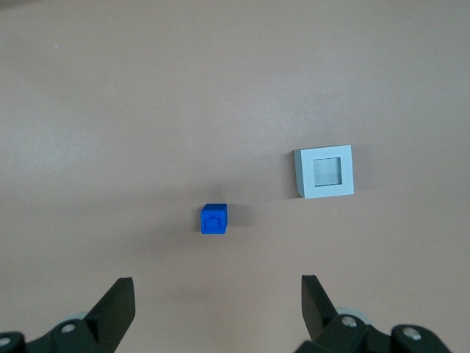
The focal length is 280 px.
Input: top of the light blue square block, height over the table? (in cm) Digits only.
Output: 7.8
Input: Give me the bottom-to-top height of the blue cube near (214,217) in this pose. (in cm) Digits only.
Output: 7.3
